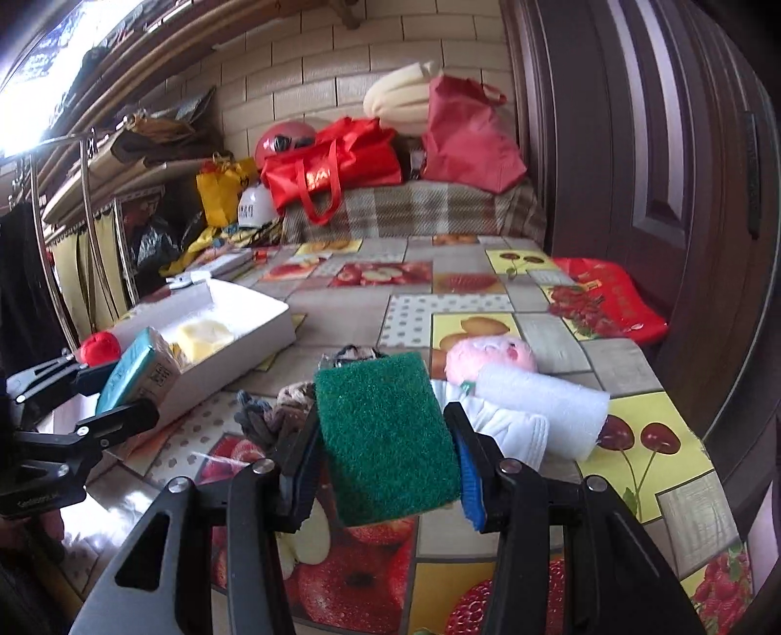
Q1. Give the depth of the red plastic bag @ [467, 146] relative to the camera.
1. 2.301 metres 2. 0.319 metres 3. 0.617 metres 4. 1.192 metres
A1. 3

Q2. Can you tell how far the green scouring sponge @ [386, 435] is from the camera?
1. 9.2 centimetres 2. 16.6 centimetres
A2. 1

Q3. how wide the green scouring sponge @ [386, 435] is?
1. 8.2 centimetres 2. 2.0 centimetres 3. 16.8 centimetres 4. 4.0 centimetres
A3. 4

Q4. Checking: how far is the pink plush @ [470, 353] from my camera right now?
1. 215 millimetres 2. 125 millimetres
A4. 1

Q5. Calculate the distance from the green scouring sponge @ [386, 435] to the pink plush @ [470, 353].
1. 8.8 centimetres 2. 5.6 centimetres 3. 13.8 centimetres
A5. 3

